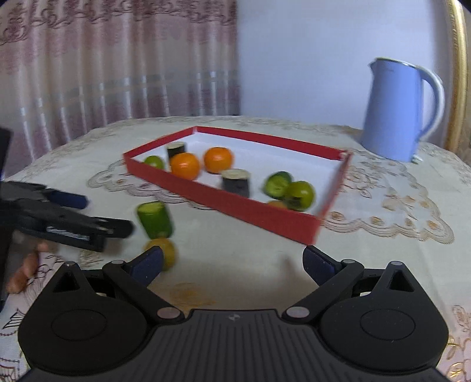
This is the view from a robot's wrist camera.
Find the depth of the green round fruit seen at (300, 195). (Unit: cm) About 22.5 cm.
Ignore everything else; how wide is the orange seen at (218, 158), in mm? Looks like 42 mm.
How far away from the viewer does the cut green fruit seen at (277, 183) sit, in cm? About 25.8 cm.
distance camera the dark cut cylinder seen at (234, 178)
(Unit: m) Close to 0.245 m.
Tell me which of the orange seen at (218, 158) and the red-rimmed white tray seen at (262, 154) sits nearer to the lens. That's the orange.
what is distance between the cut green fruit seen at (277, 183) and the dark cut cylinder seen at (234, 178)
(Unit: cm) Around 5.2 cm.
